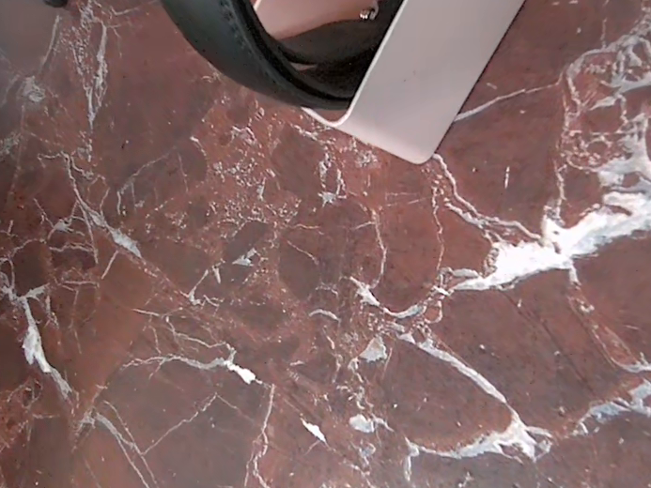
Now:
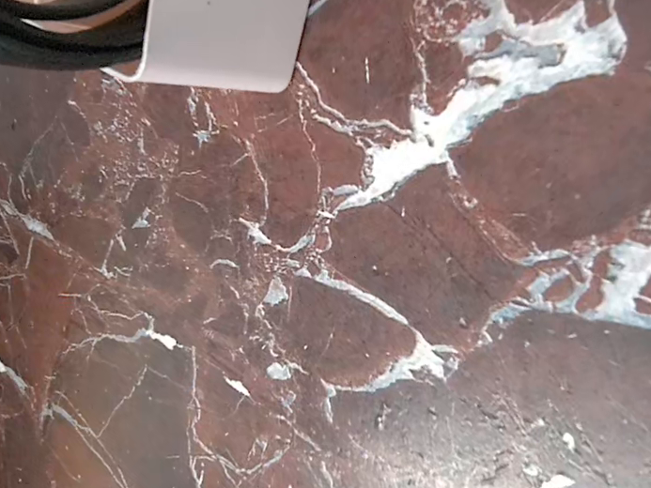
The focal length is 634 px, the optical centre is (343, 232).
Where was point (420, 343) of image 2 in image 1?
[515, 422]
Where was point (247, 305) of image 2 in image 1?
[341, 356]
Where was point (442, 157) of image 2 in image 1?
[566, 264]
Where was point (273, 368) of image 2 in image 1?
[357, 419]
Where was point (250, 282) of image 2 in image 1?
[349, 335]
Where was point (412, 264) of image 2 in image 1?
[520, 350]
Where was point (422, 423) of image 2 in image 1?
out of view
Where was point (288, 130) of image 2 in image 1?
[418, 211]
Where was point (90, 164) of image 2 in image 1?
[200, 197]
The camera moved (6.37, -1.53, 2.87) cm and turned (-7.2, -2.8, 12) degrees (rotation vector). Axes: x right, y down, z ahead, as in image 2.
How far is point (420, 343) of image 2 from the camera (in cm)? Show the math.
In image 1: (515, 422)
Lens distortion: small, but non-square pixels can throw off triangulation
Estimated depth ≈ 22.7 cm
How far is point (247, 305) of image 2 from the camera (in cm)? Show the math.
In image 1: (341, 356)
Lens distortion: small, but non-square pixels can throw off triangulation
Estimated depth ≈ 27.8 cm
